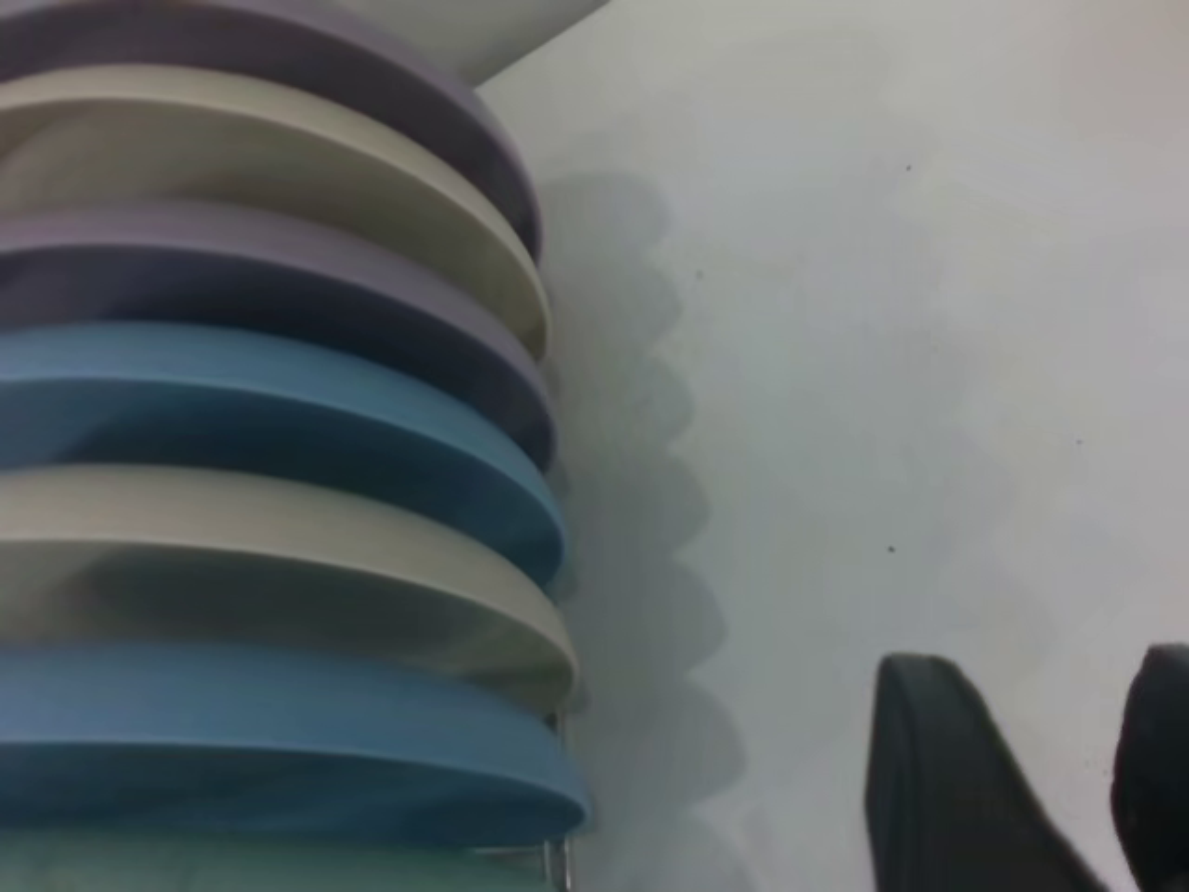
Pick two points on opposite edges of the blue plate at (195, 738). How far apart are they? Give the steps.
Actual size ≈ 3.9 cm
Edges: (290, 835), (297, 653)
Size in pixels = sqrt((297 - 290)^2 + (835 - 653)^2) = 182 px
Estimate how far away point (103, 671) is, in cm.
22.6
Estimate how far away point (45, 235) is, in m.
0.263
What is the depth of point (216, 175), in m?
0.294
